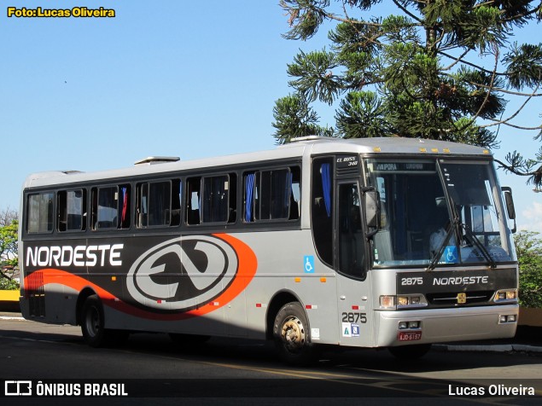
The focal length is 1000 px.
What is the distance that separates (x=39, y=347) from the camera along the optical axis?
18.7m

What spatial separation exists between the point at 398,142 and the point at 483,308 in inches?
102

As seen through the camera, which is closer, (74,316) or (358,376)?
(358,376)

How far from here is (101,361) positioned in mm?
15923

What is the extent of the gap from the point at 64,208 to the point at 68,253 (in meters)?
0.99

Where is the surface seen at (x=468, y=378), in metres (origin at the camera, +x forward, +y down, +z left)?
(12.69, 2.23, -2.50)

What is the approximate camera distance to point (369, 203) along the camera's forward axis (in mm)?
13140

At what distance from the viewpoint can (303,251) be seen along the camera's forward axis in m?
14.5

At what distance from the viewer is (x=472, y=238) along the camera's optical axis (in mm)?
13889

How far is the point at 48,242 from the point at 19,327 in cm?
617

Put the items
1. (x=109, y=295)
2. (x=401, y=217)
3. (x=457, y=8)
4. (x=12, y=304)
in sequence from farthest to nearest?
(x=12, y=304)
(x=457, y=8)
(x=109, y=295)
(x=401, y=217)

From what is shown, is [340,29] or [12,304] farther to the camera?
[12,304]

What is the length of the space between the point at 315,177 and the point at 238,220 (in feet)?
6.42

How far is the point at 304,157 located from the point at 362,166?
50.0 inches

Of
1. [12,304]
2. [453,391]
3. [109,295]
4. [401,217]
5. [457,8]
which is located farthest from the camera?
[12,304]

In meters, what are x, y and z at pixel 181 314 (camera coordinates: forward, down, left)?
(17.20, 1.92, 1.54)

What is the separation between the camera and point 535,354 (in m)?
16.8

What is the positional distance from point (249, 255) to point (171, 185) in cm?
271

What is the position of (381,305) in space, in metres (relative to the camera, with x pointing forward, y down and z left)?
(13.14, 1.35, -1.45)

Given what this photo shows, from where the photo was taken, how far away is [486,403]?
1024cm

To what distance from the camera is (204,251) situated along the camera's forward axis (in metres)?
16.7

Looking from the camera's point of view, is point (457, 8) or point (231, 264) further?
point (457, 8)

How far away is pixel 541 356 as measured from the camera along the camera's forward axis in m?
16.6
